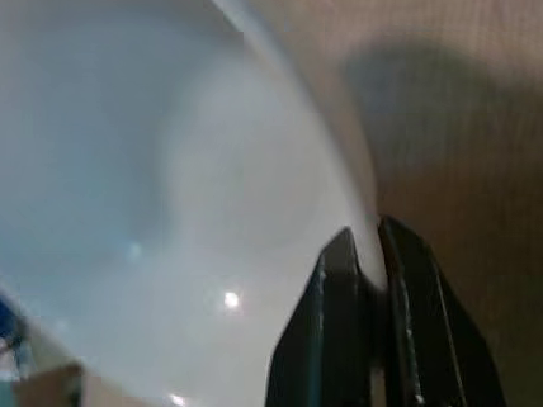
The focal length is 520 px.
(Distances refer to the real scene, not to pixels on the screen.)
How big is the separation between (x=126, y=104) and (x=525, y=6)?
0.346 ft

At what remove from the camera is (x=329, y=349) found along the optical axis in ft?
0.239

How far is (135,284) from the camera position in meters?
0.174

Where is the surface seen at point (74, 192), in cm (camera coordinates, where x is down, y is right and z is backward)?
(-0.4, -6.1, -17.0)

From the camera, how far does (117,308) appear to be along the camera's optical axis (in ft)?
0.572

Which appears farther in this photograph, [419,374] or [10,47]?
[10,47]

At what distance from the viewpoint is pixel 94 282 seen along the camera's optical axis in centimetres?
17.6

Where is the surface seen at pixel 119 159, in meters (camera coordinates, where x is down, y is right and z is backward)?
(-0.014, -0.045, -0.163)

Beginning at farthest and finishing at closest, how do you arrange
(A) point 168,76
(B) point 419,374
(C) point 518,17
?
(A) point 168,76 > (C) point 518,17 > (B) point 419,374

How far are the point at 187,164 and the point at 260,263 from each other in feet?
0.114

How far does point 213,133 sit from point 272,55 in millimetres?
69

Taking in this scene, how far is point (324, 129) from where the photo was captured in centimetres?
7.6

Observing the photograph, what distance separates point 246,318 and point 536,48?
0.102 metres

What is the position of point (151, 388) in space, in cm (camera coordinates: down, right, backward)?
(5.5, -3.5, -16.3)

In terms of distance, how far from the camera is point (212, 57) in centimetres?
12.1

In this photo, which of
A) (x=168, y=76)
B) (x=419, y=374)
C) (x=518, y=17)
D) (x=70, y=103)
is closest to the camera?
(x=419, y=374)

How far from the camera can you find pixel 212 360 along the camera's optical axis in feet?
0.508

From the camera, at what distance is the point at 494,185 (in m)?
0.108

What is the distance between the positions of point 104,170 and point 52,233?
0.028 metres

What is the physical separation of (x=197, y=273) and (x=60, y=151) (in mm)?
56

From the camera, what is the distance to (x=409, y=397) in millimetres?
67

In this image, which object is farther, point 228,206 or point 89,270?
point 89,270
